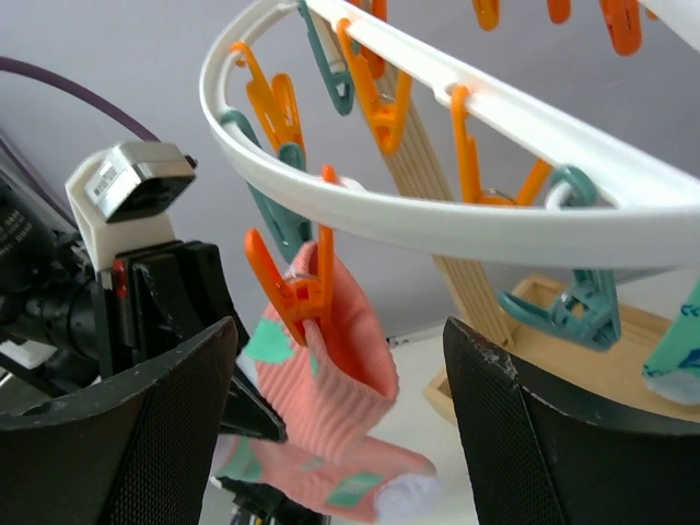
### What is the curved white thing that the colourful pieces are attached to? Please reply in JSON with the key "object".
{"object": "hanging drying rack"}

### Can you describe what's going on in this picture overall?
A white hanging rack fitted with orange and teal clips fills the upper part of the view, and a pink sock with green patches hangs near its left side. A black robot gripper with a small camera-like box on it is next to the sock, while two dark ribbed fingers rise from the bottom edge. A pale wooden post and a wooden tray-like piece are in the background.

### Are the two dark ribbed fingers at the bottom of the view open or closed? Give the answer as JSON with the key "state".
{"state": "open"}

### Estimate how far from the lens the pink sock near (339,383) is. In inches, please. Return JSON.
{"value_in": 6.4}

